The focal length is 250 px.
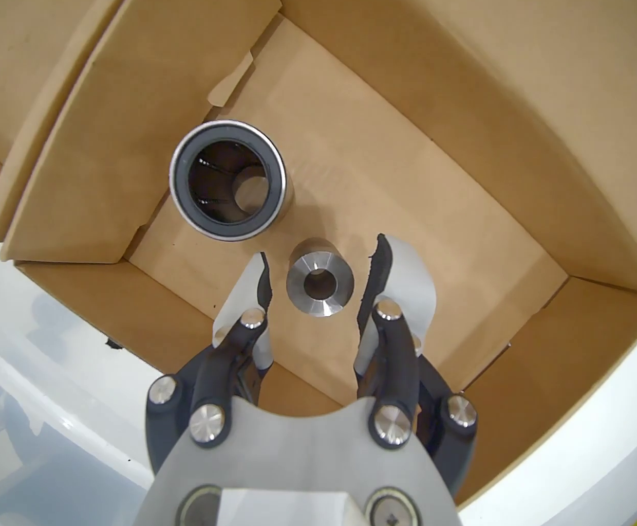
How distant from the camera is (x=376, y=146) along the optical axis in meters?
0.162

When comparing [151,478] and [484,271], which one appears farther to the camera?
[151,478]

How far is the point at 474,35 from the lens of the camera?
8.5 centimetres

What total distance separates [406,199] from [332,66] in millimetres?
99

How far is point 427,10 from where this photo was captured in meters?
0.086

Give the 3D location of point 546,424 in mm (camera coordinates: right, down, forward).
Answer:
(144, 102, 146)

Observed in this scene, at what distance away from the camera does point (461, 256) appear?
7.19 inches

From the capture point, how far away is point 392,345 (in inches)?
3.06

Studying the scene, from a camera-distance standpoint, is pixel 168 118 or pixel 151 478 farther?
pixel 151 478

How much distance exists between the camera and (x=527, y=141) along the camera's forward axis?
0.110m

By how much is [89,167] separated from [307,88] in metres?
0.134

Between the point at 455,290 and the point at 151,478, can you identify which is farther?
the point at 151,478

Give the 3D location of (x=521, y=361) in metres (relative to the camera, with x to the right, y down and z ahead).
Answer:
(0.156, 0.076, 0.185)

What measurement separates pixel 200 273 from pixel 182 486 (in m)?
0.153

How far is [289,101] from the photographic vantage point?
153 millimetres

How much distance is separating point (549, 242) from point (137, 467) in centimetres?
42.0

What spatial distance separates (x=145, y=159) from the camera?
138 millimetres
